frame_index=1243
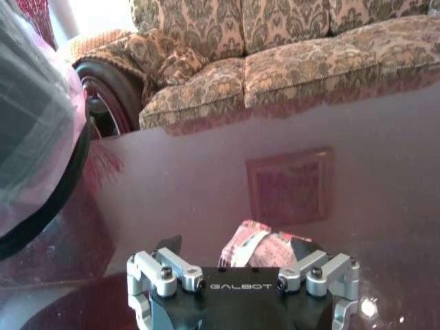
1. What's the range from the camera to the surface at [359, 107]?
21.6 inches.
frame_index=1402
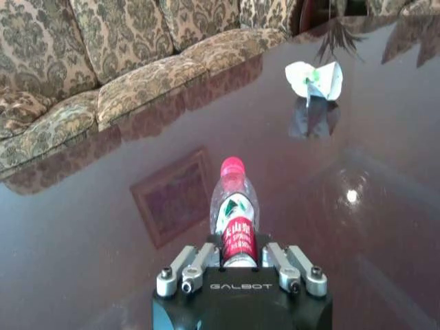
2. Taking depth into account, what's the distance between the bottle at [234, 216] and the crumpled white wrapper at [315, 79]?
13.7 inches.
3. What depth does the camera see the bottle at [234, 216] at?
8.2 inches.
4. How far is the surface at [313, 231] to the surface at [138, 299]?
9.2 inches.
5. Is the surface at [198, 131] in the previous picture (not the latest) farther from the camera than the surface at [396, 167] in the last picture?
Yep.
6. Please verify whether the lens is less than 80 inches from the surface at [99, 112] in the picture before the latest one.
Yep.
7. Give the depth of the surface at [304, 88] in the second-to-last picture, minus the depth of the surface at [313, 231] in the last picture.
25.9 inches.
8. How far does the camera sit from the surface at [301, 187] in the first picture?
15.3 inches.
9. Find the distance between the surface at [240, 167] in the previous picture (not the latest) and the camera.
18.6 inches.
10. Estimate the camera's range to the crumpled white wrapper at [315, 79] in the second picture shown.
17.9 inches.
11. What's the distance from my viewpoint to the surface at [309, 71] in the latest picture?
18.0 inches.
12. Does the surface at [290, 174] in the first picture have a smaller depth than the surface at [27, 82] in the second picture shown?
Yep.
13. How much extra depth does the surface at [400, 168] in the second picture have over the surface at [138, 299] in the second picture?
1.8 inches.
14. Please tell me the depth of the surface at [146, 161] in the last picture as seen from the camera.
20.4 inches.
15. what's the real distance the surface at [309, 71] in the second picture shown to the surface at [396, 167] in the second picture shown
8.3 inches.
